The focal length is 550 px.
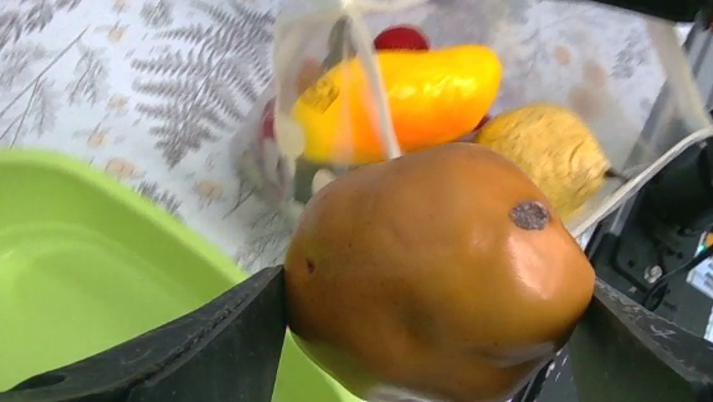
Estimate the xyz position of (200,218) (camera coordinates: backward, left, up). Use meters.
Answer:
(-0.400, 0.106, -0.012)

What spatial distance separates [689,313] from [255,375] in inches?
17.84

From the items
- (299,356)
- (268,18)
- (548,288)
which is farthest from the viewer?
(268,18)

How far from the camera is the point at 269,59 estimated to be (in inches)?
18.11

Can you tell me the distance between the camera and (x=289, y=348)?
0.316m

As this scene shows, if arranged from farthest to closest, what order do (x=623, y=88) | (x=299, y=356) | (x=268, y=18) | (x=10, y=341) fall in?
(x=623, y=88) > (x=268, y=18) > (x=10, y=341) > (x=299, y=356)

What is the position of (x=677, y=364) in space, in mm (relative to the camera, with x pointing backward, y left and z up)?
(-76, -48, -25)

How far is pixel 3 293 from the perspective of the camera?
35.5cm

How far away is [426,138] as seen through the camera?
301 millimetres

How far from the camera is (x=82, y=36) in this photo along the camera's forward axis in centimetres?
43.4

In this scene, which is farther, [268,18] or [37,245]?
[268,18]

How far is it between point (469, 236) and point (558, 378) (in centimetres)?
34.9

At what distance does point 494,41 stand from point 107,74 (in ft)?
1.081

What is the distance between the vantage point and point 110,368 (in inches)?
3.36

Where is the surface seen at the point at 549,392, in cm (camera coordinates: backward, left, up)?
(-39.9, -14.7, -14.6)

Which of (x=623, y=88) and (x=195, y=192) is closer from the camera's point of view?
(x=195, y=192)

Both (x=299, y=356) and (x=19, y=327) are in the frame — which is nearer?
(x=299, y=356)

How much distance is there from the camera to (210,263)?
30.9cm

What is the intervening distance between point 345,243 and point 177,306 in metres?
0.276

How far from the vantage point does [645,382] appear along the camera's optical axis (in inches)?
3.32

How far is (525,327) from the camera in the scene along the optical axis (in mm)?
107

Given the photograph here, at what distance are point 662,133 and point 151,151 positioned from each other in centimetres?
46.5

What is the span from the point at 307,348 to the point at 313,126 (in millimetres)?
163
